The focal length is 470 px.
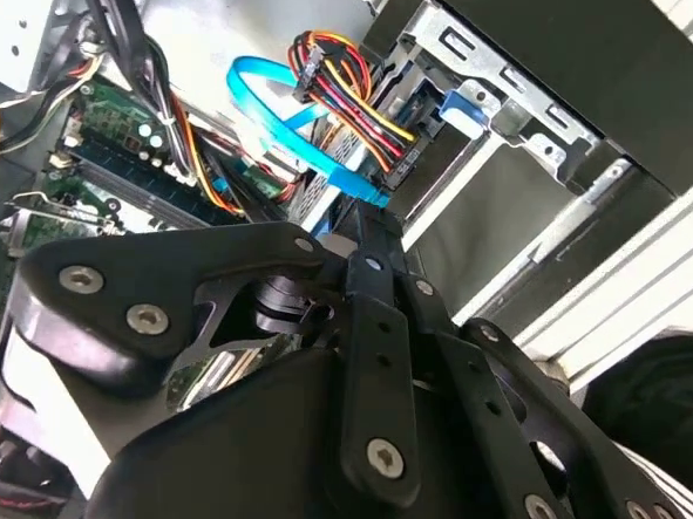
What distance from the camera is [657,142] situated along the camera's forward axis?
0.539ft

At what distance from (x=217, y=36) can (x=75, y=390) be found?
0.967 feet

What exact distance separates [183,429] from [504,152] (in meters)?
0.276

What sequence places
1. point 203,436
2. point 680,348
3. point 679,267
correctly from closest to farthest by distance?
point 203,436, point 679,267, point 680,348

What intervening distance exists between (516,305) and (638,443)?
0.686 meters

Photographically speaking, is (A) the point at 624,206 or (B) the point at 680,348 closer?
(A) the point at 624,206

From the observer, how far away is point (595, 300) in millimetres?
433

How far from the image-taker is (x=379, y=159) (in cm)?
18.6

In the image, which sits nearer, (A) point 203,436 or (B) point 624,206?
(A) point 203,436

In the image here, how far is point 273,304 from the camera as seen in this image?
10.8 cm

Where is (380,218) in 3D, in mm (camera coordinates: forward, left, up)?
(152, -11, 13)

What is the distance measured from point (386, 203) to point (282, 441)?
0.143m

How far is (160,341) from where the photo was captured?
2.70 inches

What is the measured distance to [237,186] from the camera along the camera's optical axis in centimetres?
28.5

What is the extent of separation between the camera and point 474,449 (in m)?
0.076

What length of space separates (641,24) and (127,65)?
206mm

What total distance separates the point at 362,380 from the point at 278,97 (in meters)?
0.287

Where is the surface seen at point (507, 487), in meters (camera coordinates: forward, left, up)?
(0.068, -0.023, -0.033)

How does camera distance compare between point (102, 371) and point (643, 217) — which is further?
point (643, 217)

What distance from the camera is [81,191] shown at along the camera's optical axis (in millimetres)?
340

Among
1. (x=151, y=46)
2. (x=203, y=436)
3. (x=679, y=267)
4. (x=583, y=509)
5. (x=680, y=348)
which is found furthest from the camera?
(x=680, y=348)

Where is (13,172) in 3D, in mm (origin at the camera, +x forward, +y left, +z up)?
(329, 241, 63)

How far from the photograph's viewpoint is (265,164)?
280 mm
